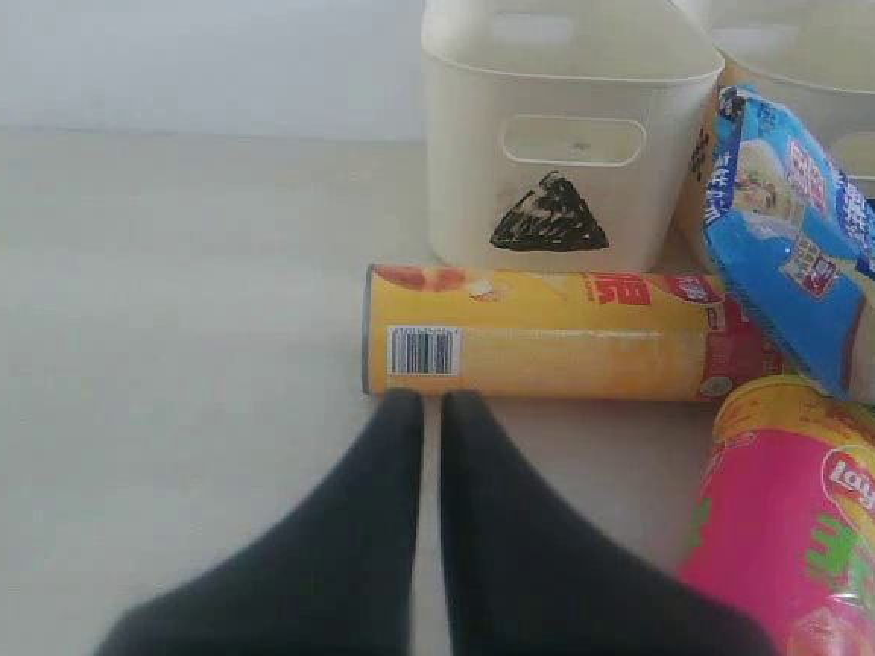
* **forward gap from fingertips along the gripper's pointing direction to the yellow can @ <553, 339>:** 20.5 cm
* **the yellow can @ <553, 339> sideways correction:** right: 4.9 cm
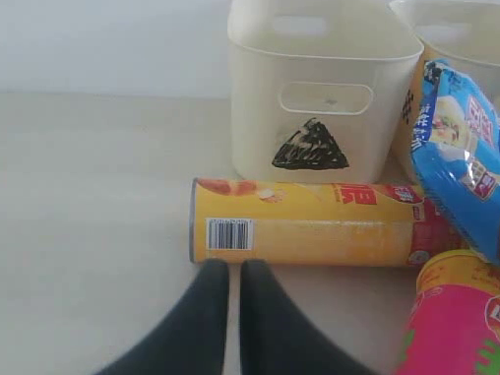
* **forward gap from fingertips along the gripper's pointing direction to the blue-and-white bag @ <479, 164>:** 14.7 cm
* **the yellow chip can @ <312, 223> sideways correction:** right: 4.8 cm
